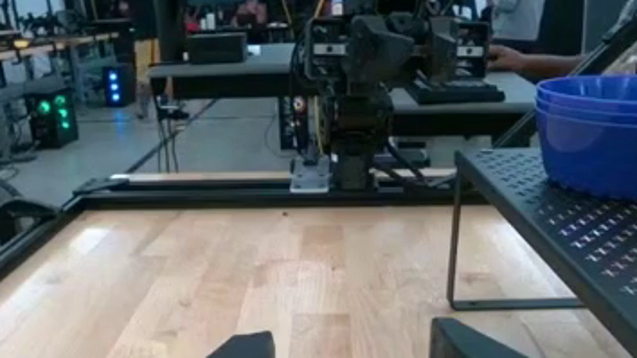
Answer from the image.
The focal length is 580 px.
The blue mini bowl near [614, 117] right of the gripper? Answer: Yes
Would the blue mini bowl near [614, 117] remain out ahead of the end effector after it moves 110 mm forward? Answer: Yes
